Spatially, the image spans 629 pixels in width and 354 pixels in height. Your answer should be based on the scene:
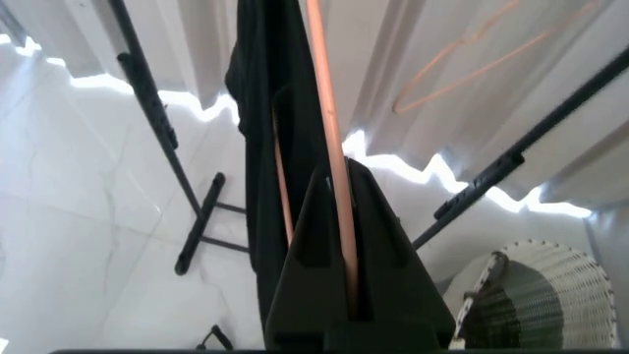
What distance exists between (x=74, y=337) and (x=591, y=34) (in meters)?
1.59

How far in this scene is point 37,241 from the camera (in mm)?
1032

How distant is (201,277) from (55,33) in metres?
1.05

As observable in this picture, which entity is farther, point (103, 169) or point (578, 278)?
point (103, 169)

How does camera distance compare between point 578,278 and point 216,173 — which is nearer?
point 578,278

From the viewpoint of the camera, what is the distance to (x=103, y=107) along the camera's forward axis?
1.26 m

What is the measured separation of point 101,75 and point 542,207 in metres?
1.91

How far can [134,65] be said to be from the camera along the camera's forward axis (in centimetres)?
57.0

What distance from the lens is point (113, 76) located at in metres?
1.28

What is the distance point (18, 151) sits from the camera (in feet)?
3.80

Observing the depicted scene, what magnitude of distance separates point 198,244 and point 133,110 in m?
0.63

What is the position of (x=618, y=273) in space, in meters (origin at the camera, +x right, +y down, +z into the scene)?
(1.172, 0.366, 1.192)

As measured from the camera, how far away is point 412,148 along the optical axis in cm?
121.2

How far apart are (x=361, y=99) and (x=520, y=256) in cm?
64.4

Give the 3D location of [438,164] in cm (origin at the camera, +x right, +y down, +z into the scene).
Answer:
(51.6, -5.4, 128.9)

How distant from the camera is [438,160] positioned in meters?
1.27

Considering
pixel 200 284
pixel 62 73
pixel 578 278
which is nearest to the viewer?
pixel 578 278

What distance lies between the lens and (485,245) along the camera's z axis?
121.2cm

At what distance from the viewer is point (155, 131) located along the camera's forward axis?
70.1 cm

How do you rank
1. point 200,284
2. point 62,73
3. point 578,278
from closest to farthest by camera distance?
point 578,278 < point 200,284 < point 62,73

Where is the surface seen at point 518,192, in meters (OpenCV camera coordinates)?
(0.836, 0.058, 1.273)

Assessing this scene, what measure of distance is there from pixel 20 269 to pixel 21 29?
94.0 centimetres
